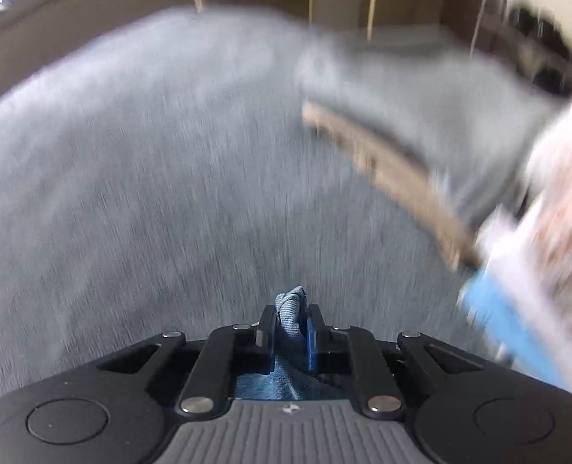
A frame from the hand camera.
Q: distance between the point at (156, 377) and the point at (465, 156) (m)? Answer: 0.190 m
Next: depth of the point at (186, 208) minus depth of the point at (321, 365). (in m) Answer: 0.149 m
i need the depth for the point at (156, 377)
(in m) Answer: 0.065 m
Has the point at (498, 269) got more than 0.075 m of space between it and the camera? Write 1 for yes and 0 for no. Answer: 1
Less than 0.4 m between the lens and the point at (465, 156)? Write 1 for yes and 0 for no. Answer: 1
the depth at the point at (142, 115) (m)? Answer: 0.323 m
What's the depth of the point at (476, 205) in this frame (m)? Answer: 0.163 m
